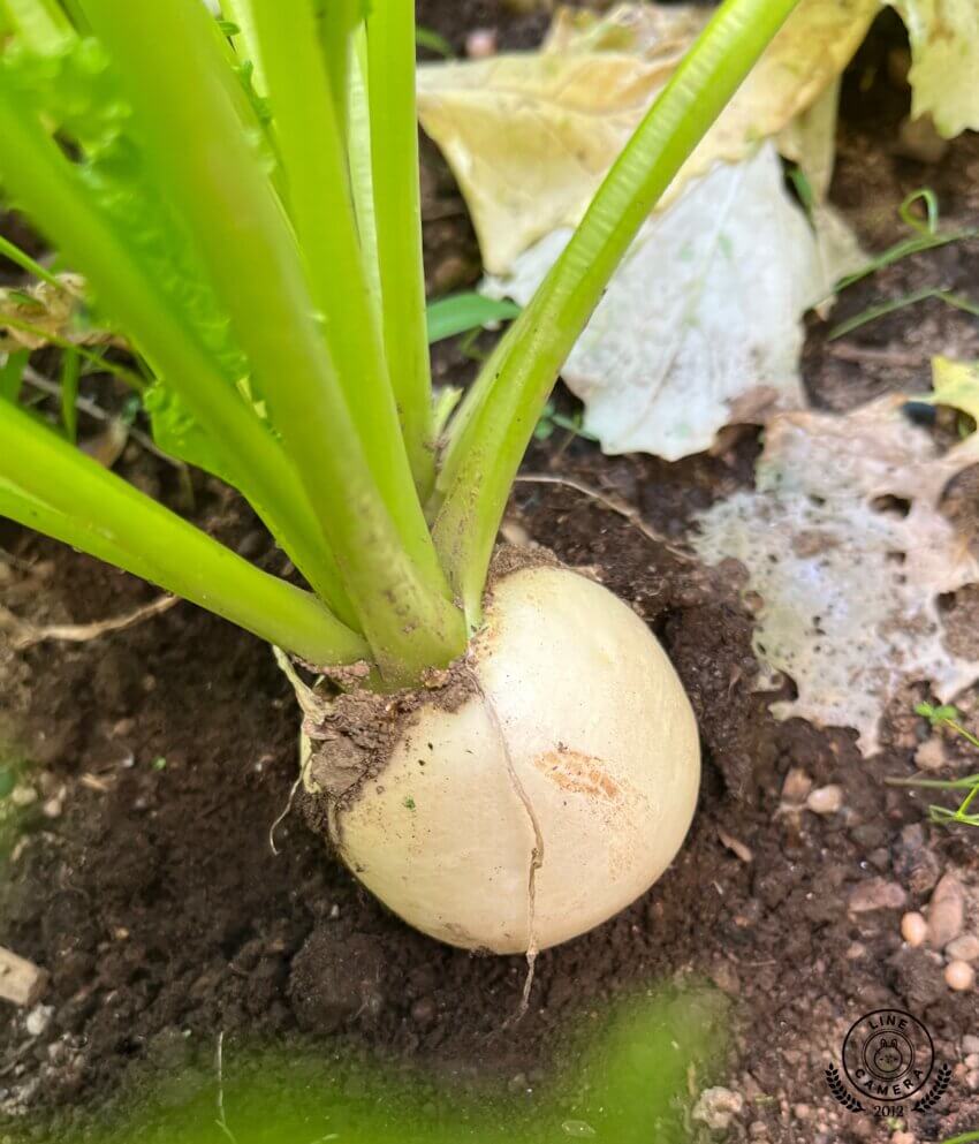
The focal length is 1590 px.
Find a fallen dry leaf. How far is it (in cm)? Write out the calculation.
Pixel: (700, 310)
Endpoints: (586, 421), (825, 210)
Size in the image = sqrt((825 - 586)^2 + (421 - 210)^2) = 319 px
Actual size: about 8.9 cm
Depth = focal length * actual size / size in the image = 1590 * 8.9 / 319 = 44.4 cm
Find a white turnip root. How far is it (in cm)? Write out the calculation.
Pixel: (531, 775)
Endpoints: (414, 924), (645, 627)
Size in the image = sqrt((645 - 414)^2 + (924 - 627)^2) = 376 px
Actual size: about 7.9 cm
Depth = focal length * actual size / size in the image = 1590 * 7.9 / 376 = 33.4 cm
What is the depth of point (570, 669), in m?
0.330
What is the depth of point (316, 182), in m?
0.273
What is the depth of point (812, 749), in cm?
38.3
